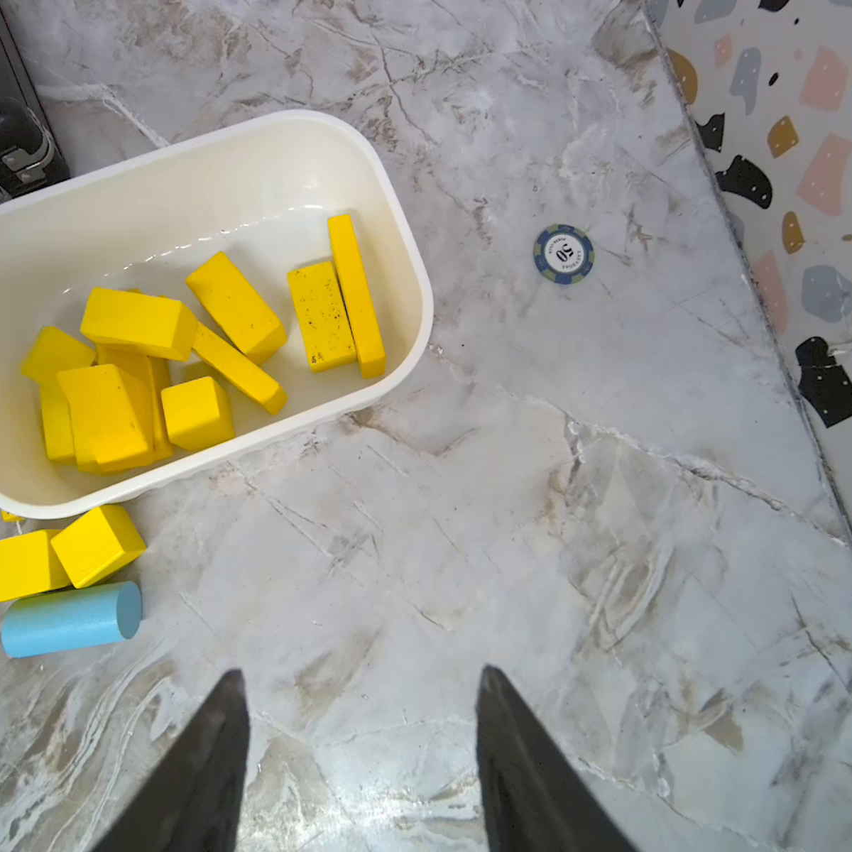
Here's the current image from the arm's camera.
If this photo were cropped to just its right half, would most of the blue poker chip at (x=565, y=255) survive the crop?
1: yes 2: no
1

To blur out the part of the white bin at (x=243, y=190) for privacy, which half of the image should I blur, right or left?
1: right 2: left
2

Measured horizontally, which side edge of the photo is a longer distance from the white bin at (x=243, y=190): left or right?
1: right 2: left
1

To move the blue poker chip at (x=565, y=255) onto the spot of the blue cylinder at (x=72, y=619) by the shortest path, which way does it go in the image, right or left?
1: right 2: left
2

